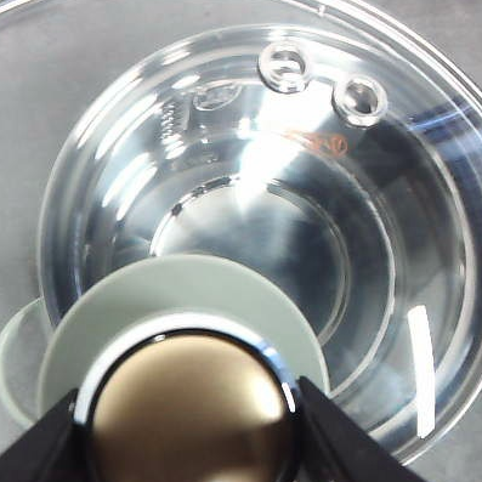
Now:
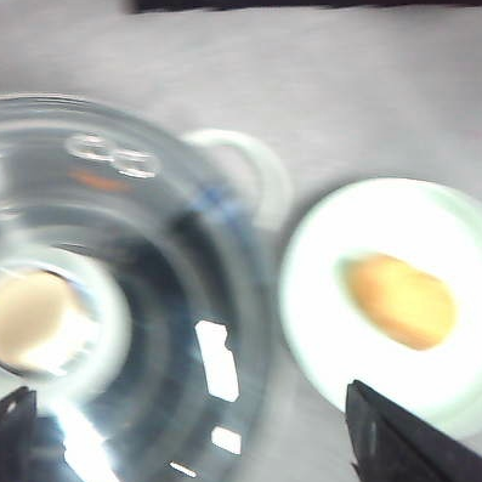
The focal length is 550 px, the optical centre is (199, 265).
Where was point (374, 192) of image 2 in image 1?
out of view
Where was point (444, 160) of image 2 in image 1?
out of view
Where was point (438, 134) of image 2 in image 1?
out of view
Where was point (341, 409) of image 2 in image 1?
out of view
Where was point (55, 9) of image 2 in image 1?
out of view
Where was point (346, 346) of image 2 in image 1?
out of view
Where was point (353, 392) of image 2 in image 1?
on the gripper
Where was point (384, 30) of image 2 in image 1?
out of view
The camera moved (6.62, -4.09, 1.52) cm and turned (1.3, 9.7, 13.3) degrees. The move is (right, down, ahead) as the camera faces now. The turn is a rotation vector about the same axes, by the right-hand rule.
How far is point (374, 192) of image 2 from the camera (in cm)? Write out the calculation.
Same point in image 1: out of view, so can't triangulate
Estimated depth: about 47.4 cm
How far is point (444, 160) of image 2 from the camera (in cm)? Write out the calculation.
Same point in image 1: out of view, so can't triangulate
Estimated depth: about 49.4 cm
